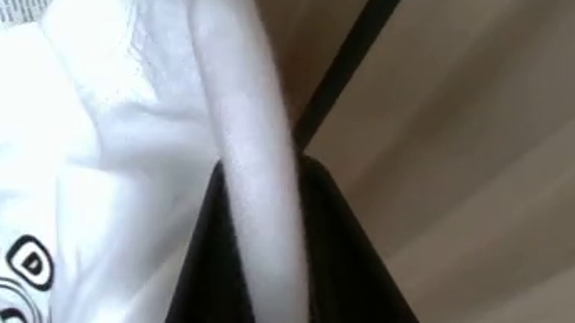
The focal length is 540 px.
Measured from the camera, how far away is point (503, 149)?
67.0cm

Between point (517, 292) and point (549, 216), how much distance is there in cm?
16.0

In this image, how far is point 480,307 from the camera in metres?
0.885

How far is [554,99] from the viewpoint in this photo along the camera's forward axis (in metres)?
0.595

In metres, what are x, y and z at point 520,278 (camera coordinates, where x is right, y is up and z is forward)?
(0.336, -0.171, 0.802)

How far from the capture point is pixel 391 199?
2.745 feet

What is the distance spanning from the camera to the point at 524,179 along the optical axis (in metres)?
0.688

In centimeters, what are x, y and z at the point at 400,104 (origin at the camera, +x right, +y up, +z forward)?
(14.1, 7.0, 69.8)

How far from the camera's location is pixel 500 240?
30.68 inches

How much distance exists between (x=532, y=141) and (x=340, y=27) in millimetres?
256

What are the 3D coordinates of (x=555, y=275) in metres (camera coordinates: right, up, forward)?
(0.364, -0.156, 0.760)

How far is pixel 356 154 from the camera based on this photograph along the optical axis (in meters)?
0.801

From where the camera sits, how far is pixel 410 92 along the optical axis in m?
0.678

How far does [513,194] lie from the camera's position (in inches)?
28.09
